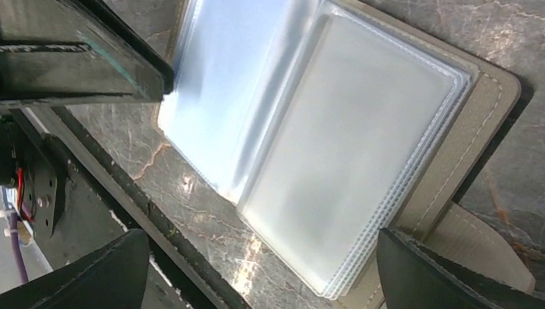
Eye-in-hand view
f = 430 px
Need depth of the point at (x=82, y=84) from the camera. Answer in cm.
19.2

Checking: how far is the point at (x=541, y=18) from my camera right now, in cm?
12.0

Give me the range from the camera to the point at (x=352, y=300). Answer in cm.
16.4

From where this photo was taken, how far away is the point at (x=511, y=72), in cm?
12.5

how far is the point at (x=139, y=213) from the point at (x=511, y=72) in real life
Answer in cm.
23.6

